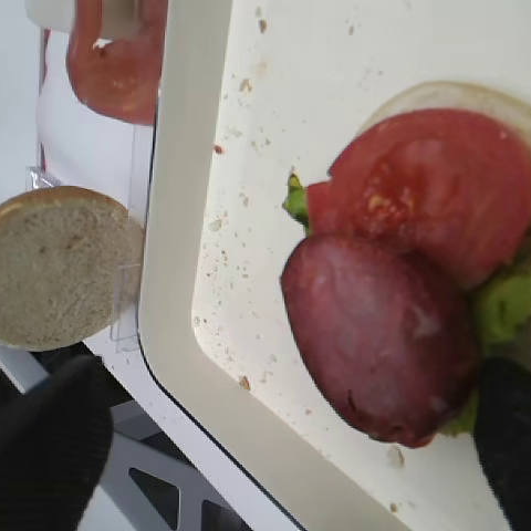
Determine whether the gripper is lined up with the tomato slice to a tolerance of 3 centimetres. True or false?

false

Determine whether the gripper is lined up with the meat patty to a tolerance of 1 centimetre. True or false?

false

How far forward must the end effector still travel before its fingertips come level with the tomato slice? Write numbers in words.

three centimetres

